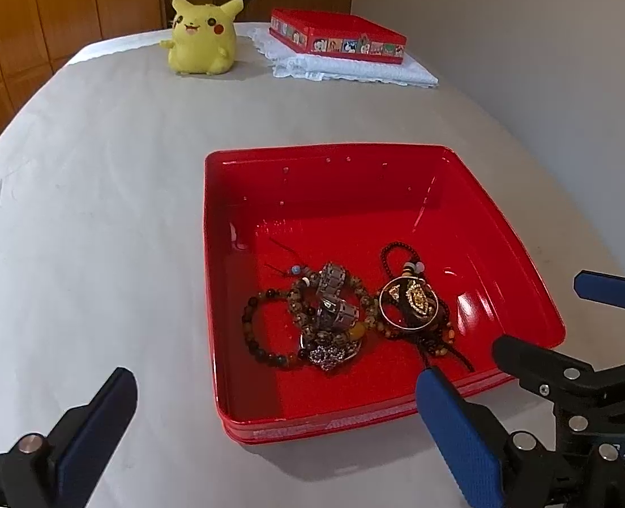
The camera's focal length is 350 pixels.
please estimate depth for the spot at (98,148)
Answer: Around 393 mm
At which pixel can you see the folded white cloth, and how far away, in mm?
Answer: (356,68), 606 mm
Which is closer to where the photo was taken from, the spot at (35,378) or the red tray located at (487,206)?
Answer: The spot at (35,378)
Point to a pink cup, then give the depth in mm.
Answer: I can't find the pink cup in this picture.
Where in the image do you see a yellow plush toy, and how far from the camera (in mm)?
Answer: (200,34), 490 mm
